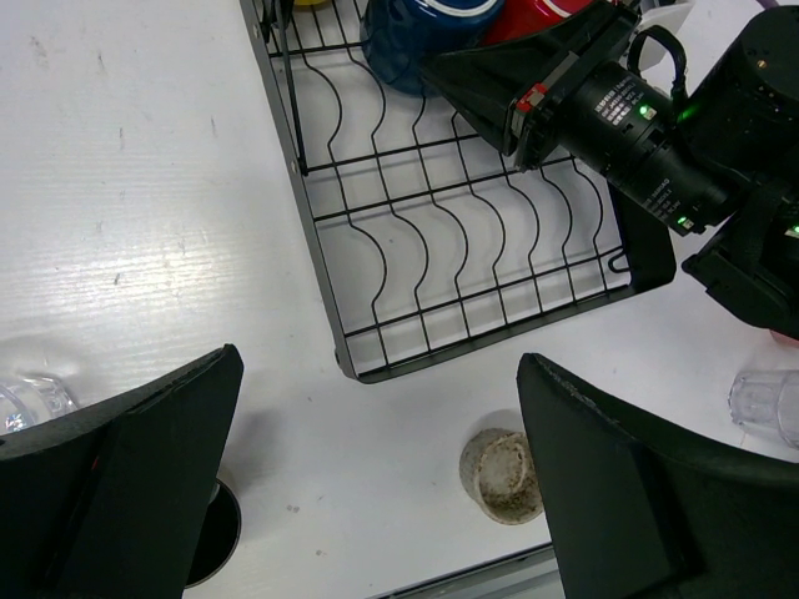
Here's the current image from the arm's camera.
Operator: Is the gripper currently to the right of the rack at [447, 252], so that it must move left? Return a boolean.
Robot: False
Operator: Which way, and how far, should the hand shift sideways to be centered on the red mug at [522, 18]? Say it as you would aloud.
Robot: Nine centimetres to the right
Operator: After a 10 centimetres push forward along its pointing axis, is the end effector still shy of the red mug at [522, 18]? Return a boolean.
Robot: True
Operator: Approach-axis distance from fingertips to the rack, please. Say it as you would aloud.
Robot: Twenty-two centimetres
